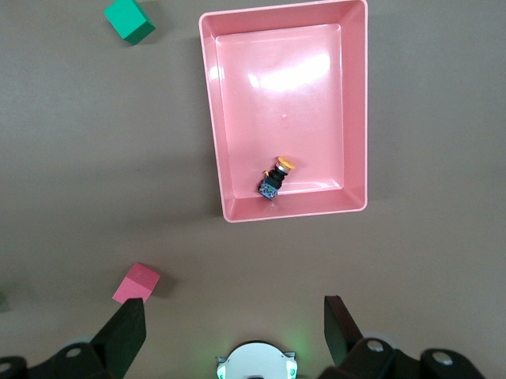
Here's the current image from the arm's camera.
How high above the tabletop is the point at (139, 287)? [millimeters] 58
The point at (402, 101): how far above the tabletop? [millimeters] 0
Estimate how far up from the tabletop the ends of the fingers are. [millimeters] 440
